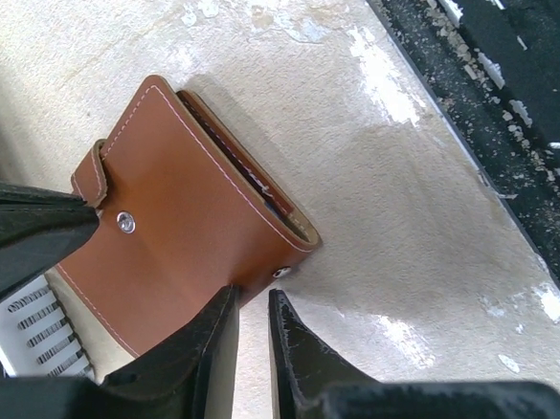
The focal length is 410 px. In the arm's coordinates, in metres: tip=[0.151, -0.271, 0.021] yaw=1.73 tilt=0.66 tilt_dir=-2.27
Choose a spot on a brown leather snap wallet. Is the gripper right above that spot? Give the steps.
Brown leather snap wallet: at (204, 230)
Spot straight below the gripper: (268, 282)
Error right in the picture ≈ -0.016 m
Error up in the picture ≈ 0.024 m
Picture right, in the arm's axes = (cos(yaw), sin(yaw)) = (cos(1.73), sin(1.73)) = (-0.159, 0.987)
Picture up, in the arm's axes = (-sin(yaw), cos(yaw)) = (-0.987, -0.159)
Move = error right × picture right + error up × picture up = -0.016 × (-0.159, 0.987) + 0.024 × (-0.987, -0.159) = (-0.021, -0.020) m
Goal = tip + move = (0.151, -0.271) + (-0.021, -0.020) = (0.130, -0.291) m
Length of the move = √((-0.021)² + (-0.020)²) = 0.029 m
Lined up (within 0.02 m)? 0.029 ≥ 0.02, so no
